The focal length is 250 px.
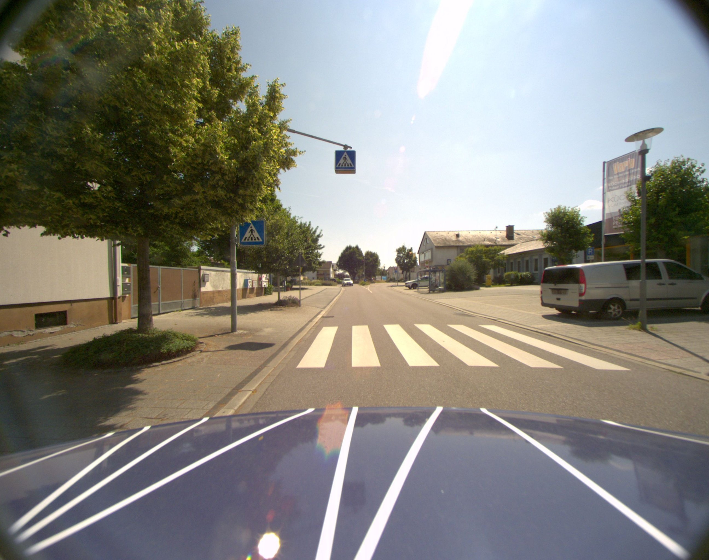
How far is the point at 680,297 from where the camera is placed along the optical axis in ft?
25.7

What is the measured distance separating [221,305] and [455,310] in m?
12.5

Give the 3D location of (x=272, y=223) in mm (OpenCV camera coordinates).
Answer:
(-4248, -3004, 12598)

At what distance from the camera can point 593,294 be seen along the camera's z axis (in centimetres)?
778

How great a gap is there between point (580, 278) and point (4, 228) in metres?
12.3

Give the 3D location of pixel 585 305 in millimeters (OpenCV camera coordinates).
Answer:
(7171, 722, 7773)

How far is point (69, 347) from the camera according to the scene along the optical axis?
18.9 ft

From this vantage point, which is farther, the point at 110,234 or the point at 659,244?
the point at 659,244

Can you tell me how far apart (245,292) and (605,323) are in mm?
17898

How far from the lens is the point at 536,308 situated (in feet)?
39.0

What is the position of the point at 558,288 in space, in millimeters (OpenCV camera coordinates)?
(7073, 200, 8708)

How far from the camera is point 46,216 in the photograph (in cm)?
284

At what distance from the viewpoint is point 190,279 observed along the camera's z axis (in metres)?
11.4

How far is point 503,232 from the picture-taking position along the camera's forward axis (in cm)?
5177

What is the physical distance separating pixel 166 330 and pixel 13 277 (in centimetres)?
321

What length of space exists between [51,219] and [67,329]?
18.4 ft

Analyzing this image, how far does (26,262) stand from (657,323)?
17030 mm

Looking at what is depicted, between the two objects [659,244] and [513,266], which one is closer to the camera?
[659,244]

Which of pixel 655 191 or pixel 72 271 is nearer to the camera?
pixel 72 271

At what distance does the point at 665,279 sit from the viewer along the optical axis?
7827mm

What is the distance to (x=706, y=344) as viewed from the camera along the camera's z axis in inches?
223

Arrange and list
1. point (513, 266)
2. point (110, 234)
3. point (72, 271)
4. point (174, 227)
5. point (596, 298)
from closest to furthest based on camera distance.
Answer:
point (110, 234)
point (174, 227)
point (72, 271)
point (596, 298)
point (513, 266)

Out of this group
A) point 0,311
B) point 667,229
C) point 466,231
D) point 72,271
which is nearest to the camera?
point 0,311
